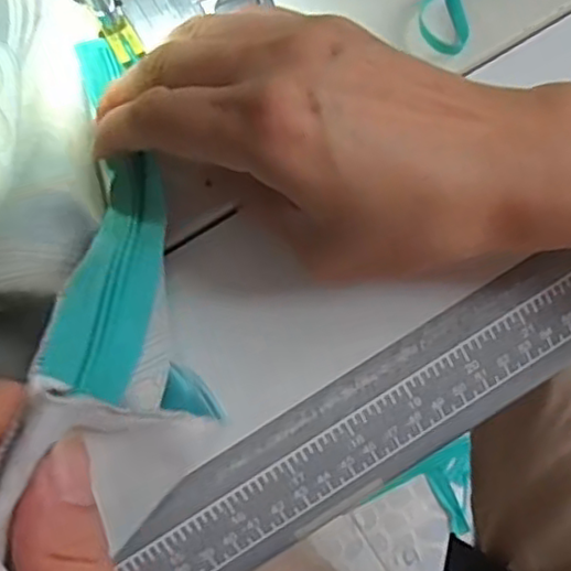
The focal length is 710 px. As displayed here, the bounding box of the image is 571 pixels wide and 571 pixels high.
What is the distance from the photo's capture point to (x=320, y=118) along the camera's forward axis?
0.663 feet

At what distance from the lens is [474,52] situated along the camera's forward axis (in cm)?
27.8

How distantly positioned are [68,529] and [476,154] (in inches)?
5.93

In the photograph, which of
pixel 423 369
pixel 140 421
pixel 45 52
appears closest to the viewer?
pixel 140 421

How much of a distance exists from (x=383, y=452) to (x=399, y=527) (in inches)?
29.07

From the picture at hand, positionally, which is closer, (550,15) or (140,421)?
(140,421)

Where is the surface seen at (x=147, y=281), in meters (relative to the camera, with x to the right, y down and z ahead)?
(-0.040, -0.001, 0.220)

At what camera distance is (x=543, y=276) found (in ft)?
0.846

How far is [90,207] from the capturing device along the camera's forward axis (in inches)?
10.15

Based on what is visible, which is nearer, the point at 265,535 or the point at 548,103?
the point at 548,103

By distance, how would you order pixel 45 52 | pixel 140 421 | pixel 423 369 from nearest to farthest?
pixel 140 421, pixel 423 369, pixel 45 52

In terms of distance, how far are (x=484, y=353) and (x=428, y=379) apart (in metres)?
0.024

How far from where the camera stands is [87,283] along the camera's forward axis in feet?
0.710

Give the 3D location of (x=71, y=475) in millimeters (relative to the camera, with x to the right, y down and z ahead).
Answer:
(-54, 48, 191)

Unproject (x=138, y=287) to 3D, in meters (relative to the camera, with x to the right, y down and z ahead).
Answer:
(-0.043, 0.000, 0.217)

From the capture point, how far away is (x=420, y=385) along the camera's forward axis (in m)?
0.260

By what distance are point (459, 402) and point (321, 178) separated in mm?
111

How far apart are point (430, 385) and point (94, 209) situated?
0.447 feet

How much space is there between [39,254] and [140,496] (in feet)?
0.291

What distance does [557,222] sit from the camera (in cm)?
21.1

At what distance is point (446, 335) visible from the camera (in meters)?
0.259

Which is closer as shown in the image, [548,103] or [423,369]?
[548,103]

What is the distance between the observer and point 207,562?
10.45 inches
